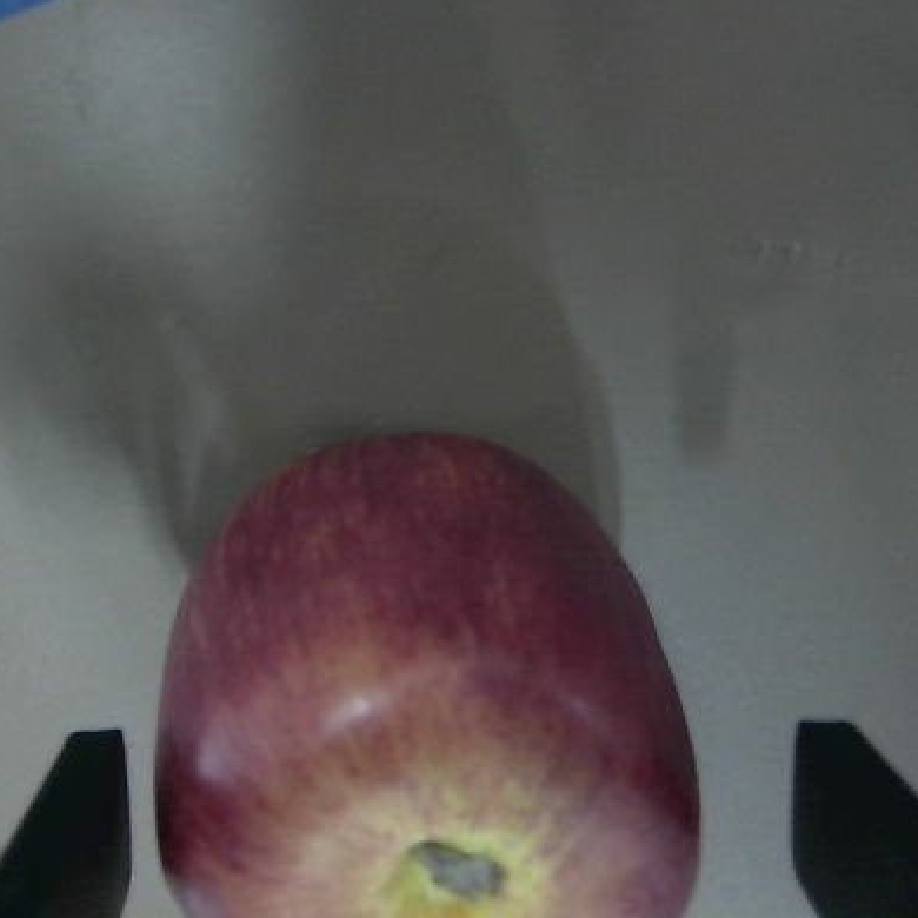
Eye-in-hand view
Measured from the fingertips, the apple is 42 millimetres away.
